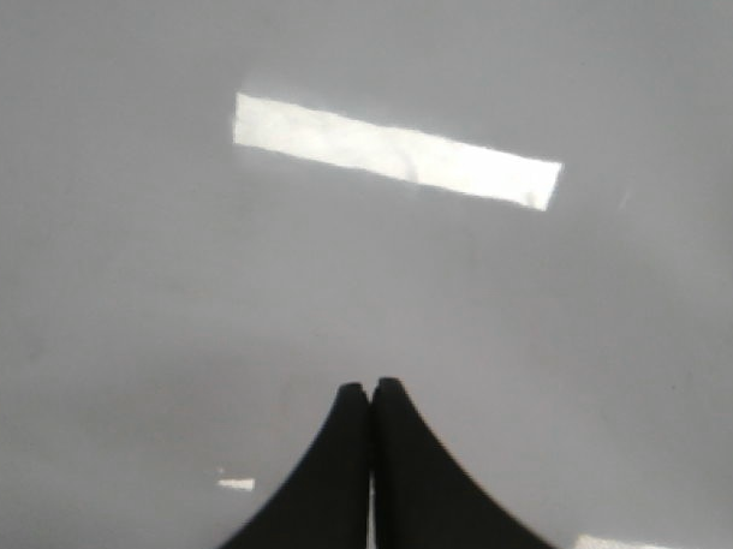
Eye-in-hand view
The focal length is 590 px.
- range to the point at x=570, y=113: 225 millimetres.
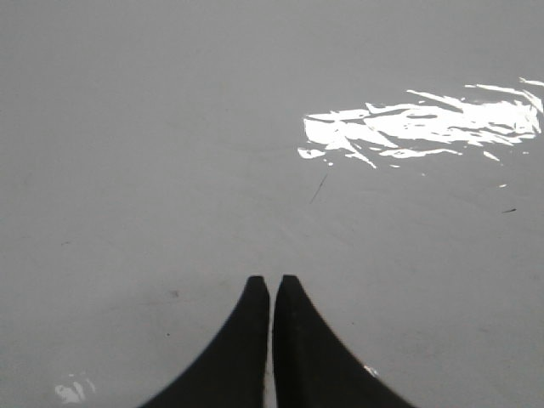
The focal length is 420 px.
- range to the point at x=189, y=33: 243 millimetres.
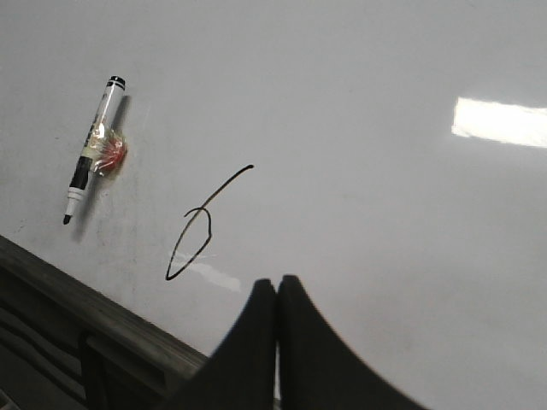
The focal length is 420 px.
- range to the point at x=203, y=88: 368 millimetres.
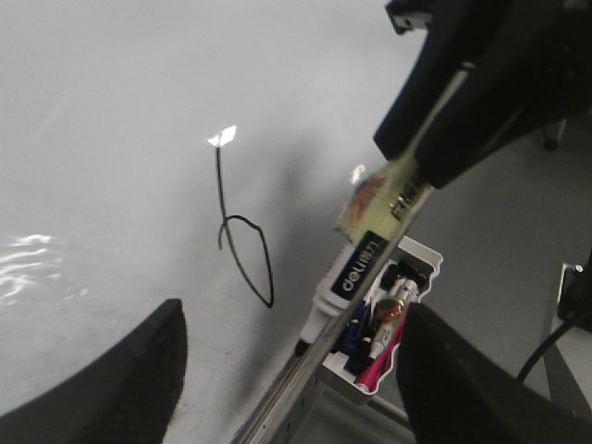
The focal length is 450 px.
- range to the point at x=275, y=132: 277 millimetres.
